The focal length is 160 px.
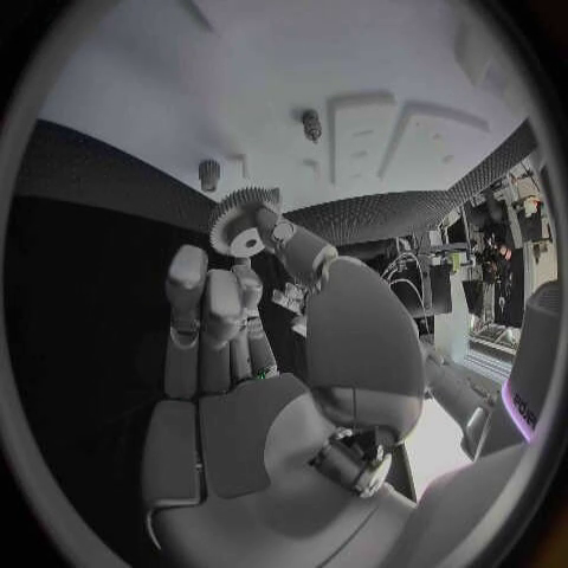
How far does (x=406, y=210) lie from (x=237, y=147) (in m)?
0.377

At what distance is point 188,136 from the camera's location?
0.097 meters

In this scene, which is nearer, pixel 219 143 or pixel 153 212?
pixel 219 143

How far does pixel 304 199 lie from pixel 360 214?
0.167 meters

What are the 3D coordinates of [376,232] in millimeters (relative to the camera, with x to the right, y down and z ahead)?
(333, -140, 474)

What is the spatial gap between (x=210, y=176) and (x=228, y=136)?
3.7 centimetres

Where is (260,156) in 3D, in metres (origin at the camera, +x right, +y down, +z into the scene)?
(-0.018, -0.102, 0.141)

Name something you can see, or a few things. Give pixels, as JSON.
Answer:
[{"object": "small toothed gear", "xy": [246, 220]}]

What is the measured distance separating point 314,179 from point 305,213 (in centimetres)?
11.9

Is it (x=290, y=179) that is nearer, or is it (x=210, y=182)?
(x=210, y=182)

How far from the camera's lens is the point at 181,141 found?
0.325 ft

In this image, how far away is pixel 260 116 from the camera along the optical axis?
97mm

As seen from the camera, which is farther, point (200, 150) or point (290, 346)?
point (290, 346)

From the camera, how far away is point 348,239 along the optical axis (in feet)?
1.793

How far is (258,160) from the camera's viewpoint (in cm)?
14.5

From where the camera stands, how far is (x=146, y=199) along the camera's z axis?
0.157 metres

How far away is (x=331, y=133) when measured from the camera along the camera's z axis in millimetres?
111

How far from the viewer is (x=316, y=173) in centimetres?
17.5
